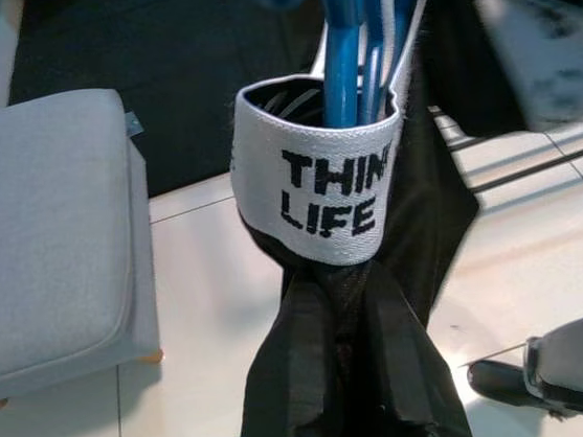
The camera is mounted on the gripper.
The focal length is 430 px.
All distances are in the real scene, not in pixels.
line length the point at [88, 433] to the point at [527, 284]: 0.865 m.
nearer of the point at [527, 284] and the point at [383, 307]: The point at [383, 307].
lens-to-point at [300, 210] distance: 0.082 m.
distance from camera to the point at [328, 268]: 0.085 m.
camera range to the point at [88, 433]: 0.790 m.
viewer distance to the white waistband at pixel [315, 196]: 0.082 m.
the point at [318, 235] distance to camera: 0.083 m.
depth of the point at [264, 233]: 0.091 m.
